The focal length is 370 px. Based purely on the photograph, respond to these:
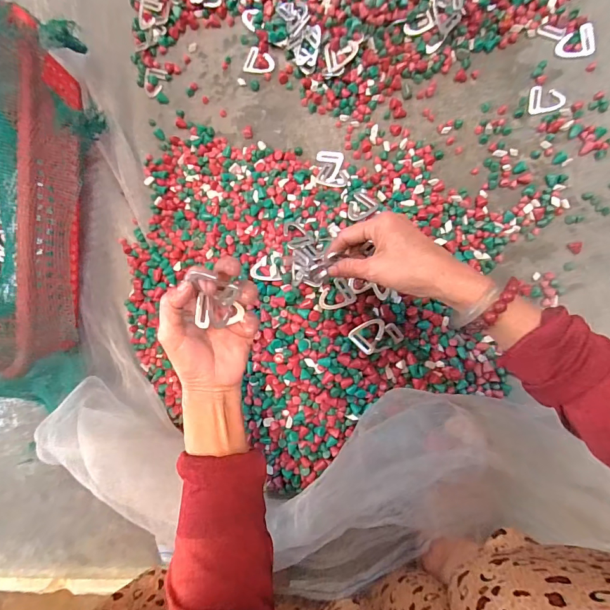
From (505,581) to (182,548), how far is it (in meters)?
0.240

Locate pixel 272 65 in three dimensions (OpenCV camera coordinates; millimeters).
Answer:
(-47, -348, 542)

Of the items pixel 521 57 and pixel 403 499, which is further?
pixel 521 57

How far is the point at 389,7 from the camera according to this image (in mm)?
473

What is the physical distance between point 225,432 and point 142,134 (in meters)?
0.466

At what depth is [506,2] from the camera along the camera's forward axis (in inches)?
19.15

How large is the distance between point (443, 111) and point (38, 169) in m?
0.546

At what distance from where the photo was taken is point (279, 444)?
0.510 m

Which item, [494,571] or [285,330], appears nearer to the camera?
[494,571]

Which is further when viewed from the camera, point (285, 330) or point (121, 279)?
point (121, 279)

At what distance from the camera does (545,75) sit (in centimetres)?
49.7

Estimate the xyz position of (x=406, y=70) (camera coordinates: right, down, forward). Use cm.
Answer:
(14.0, -32.2, 51.2)

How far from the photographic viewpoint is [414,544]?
430 mm

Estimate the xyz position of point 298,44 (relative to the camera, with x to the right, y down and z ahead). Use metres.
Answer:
(-0.009, -0.360, 0.514)

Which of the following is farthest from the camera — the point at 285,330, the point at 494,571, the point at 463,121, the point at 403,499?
the point at 463,121

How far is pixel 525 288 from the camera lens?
498 millimetres

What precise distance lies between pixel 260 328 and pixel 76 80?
0.478 metres

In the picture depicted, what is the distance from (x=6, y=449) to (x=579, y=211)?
3.029 feet

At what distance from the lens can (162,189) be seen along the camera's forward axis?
0.555 metres

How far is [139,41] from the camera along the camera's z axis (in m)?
0.561

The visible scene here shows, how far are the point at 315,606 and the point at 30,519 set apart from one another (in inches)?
18.80

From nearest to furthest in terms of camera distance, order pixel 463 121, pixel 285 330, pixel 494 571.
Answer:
pixel 494 571 < pixel 285 330 < pixel 463 121

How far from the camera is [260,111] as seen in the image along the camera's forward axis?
1.803 ft
